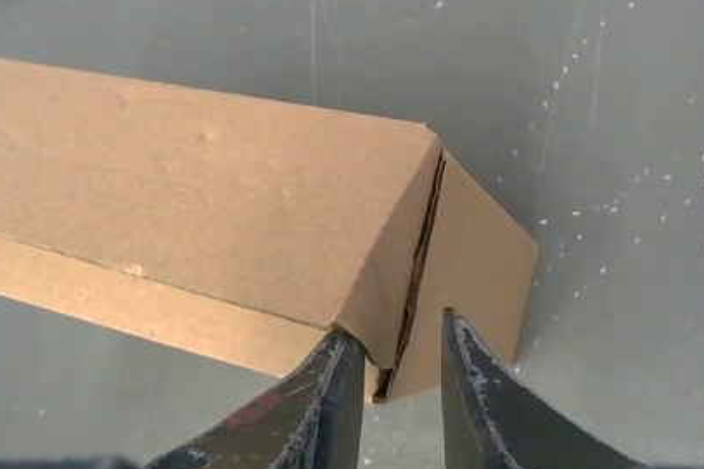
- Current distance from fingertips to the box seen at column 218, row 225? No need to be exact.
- I'd put it at 0.05 metres.
